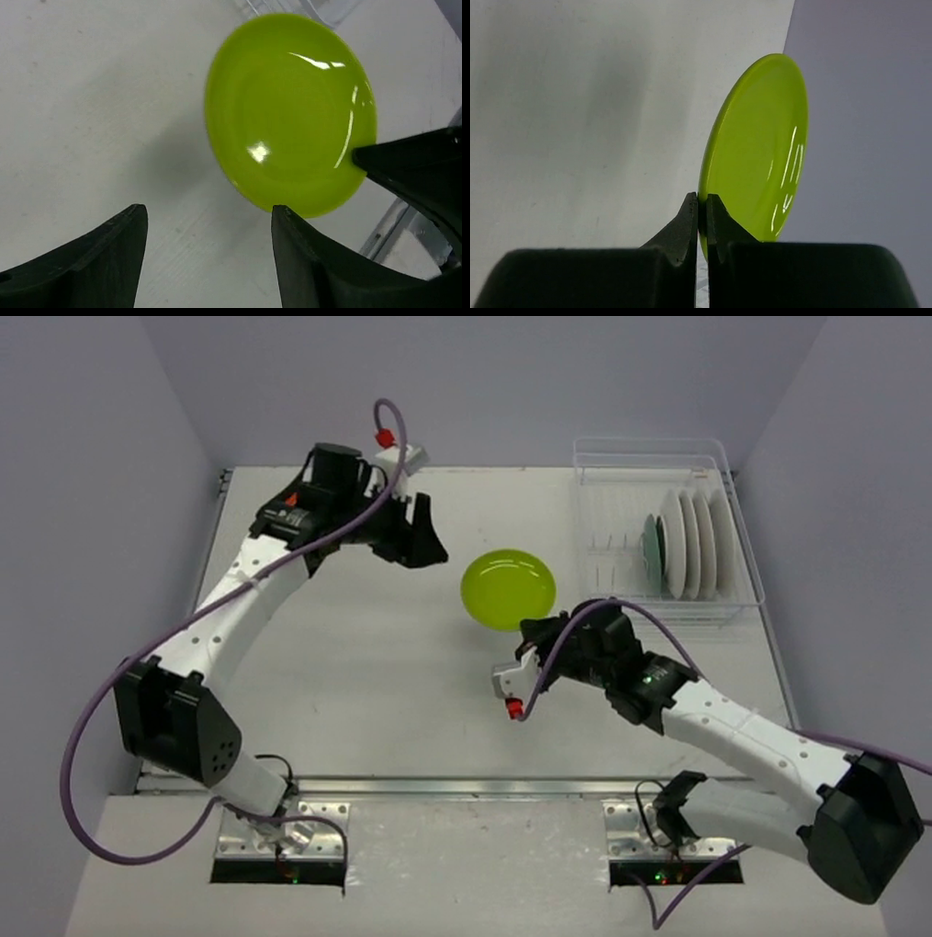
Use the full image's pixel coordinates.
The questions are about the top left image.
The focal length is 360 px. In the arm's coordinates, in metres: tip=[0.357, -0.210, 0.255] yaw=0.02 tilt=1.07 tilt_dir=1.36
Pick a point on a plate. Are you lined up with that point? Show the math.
Plate: at (288, 113)
Spot straight below the gripper: (127, 219)
Error right in the picture ≈ 0.094 m
Error up in the picture ≈ 0.077 m
Picture right, in the arm's axes = (cos(yaw), sin(yaw)) = (cos(0.02), sin(0.02)) = (1.000, 0.020)
Picture up, in the arm's axes = (-sin(yaw), cos(yaw)) = (-0.020, 1.000)
Move = error right × picture right + error up × picture up = 0.094 × (1.000, 0.020) + 0.077 × (-0.020, 1.000) = (0.092, 0.079) m
Target = tip + move = (0.357, -0.210) + (0.092, 0.079) = (0.449, -0.131) m
Distance to move = √(0.092² + 0.079²) = 0.121 m
Lined up (within 0.02 m)? 0.121 ≥ 0.02, so no
